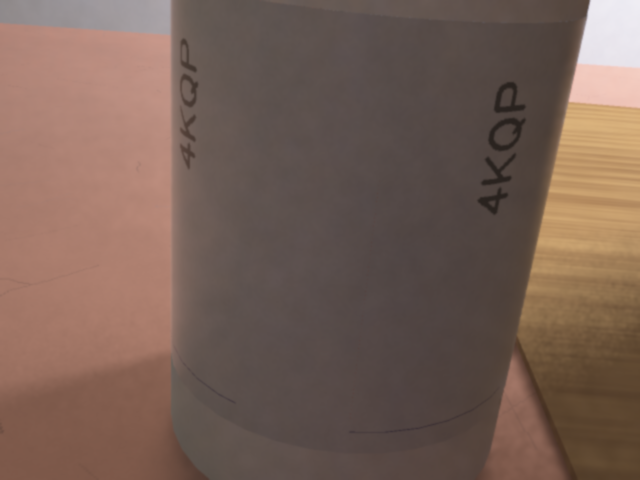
What depth would a depth sensor at the camera report for the point at <228, 17>?
1: 3.8 inches
2: 6.5 inches
=> 1
How much distance separates the camera from the point at <333, 80>?
1: 3.7 inches
2: 2.5 inches
=> 1
What is the distance between the point at <271, 295> and the point at <186, 91>, measured point to point?
1: 2.7 inches
2: 1.3 inches
=> 2
dist the point at <333, 80> to the point at <228, 17>, in inches?
=> 0.7 inches
The point at <327, 214>: more than 6 inches from the lens or not?
1: No
2: Yes
=> 1
is the point at <373, 213> further away than 2 inches from cam
1: Yes
2: No
=> 1
For this image, determine the depth of the point at <244, 243>.
1: 16.1 inches
2: 2.2 inches
3: 4.2 inches
4: 8.3 inches
=> 3
What's the distance from my viewpoint to the point at <271, 295>?
1: 4.3 inches
2: 11.0 inches
3: 2.7 inches
4: 6.9 inches
=> 1
